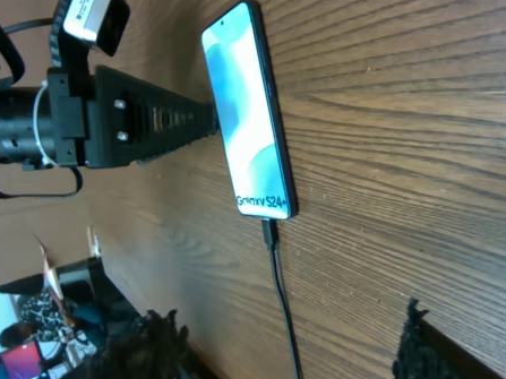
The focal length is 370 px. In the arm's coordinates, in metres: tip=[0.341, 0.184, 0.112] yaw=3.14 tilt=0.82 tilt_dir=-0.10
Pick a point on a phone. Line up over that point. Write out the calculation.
Phone: at (232, 37)
Going straight down, the gripper lands at: (482, 211)
Error right in the image ≈ -0.190 m
Error up in the image ≈ 0.085 m
Image right, in the arm's axes = (cos(yaw), sin(yaw)) = (cos(3.14), sin(3.14)) = (-1.000, 0.002)
Image up, in the arm's axes = (-sin(yaw), cos(yaw)) = (-0.002, -1.000)
Move = error right * image right + error up * image up = -0.190 * (-1.000, 0.002) + 0.085 * (-0.002, -1.000) = (0.190, -0.085) m
Goal = tip + move = (0.341, 0.184) + (0.190, -0.085) = (0.531, 0.099) m
Distance to move = sqrt(0.190^2 + (-0.085)^2) = 0.208 m
Lined up before the move (within 0.02 m)? 0.208 >= 0.02, so no
